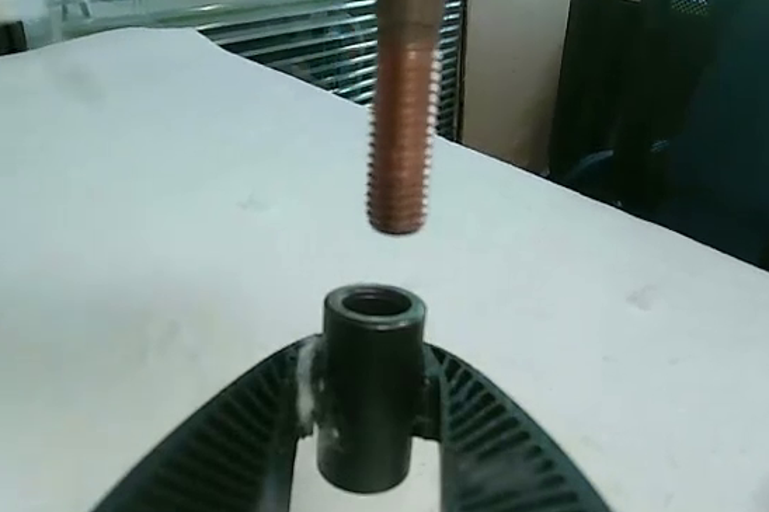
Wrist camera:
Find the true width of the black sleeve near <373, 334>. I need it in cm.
2.2
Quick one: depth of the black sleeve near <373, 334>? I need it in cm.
11.8
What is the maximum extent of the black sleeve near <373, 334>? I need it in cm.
4.2
